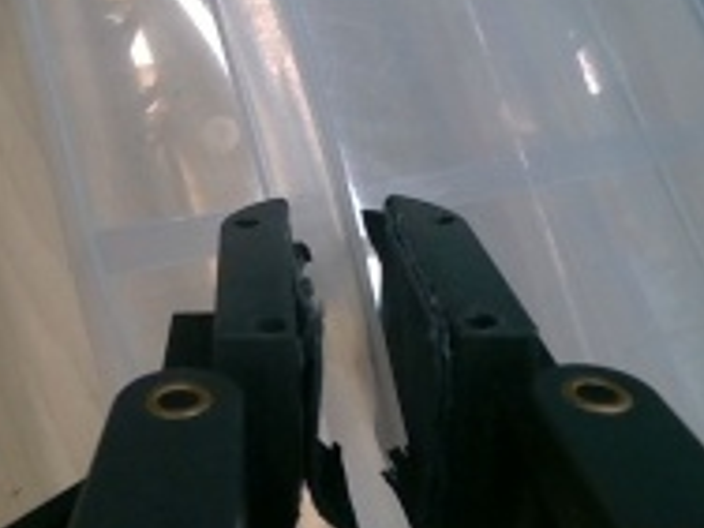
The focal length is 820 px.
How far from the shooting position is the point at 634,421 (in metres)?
0.07

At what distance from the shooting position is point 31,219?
26.4 cm

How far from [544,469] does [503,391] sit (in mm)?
10

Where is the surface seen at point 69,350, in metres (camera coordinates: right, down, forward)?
(-0.091, 0.028, 0.257)

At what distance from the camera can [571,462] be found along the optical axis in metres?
0.07

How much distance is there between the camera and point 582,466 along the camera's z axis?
66 millimetres

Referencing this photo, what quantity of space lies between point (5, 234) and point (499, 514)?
22.1 centimetres

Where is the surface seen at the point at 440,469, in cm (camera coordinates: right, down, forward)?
(0.8, 2.0, 8.2)

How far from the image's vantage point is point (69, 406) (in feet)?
0.83

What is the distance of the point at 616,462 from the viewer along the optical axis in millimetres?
67

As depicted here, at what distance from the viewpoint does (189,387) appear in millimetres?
72

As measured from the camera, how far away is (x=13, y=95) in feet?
0.90

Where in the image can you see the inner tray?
[264,61]
